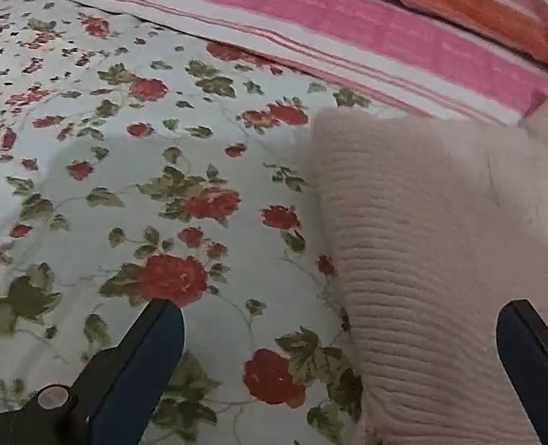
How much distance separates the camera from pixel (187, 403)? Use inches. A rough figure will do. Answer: 5 inches
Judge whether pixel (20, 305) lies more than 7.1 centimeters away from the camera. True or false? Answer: true
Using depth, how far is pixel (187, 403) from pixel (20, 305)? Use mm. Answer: 62 millimeters
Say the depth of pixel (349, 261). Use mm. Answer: 143 millimeters
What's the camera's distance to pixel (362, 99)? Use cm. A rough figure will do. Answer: 24 centimeters
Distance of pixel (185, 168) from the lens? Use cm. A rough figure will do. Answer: 18 centimeters
